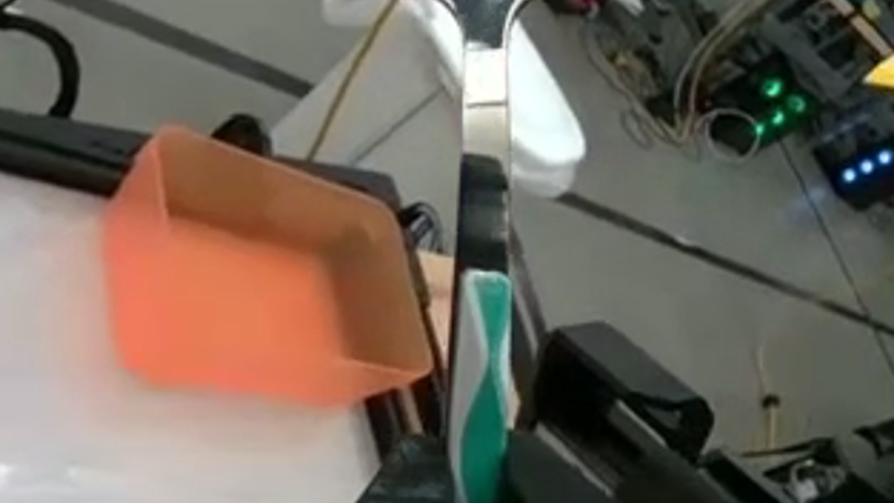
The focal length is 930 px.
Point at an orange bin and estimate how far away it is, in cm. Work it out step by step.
Position in the image: (261, 298)
Edges: (253, 393), (284, 167)
Apparent size = √((284 - 253)² + (393 - 167)²) = 228 px
Physical size ≈ 14.1 cm
Distance = focal length × physical size / apparent size = 930 × 14.1 / 228 = 57.5 cm
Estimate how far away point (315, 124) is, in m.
1.741
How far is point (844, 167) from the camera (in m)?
4.954
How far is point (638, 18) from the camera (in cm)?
426.9
